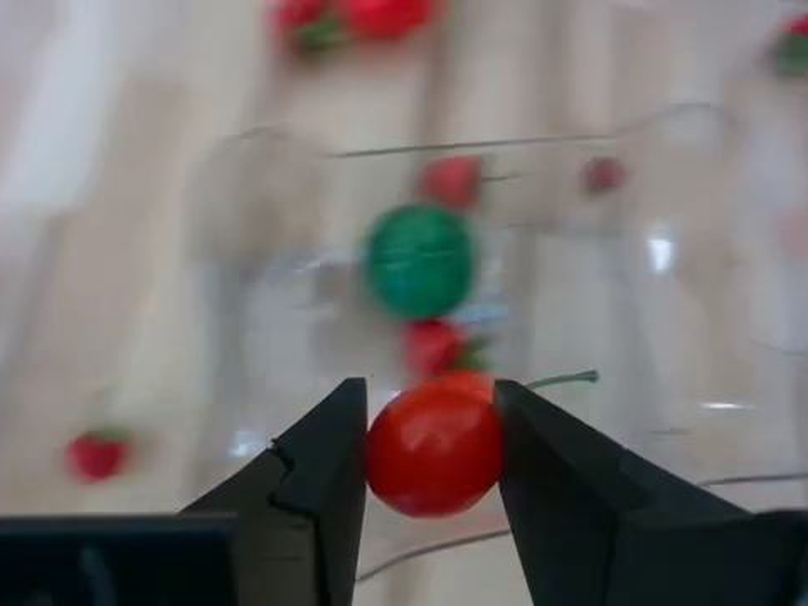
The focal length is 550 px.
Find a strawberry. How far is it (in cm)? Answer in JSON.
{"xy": [98, 451], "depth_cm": 25.3}
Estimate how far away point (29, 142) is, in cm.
30.2
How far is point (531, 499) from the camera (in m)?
0.081
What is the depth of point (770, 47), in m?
0.413
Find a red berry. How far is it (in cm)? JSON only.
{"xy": [450, 182], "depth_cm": 31.5}
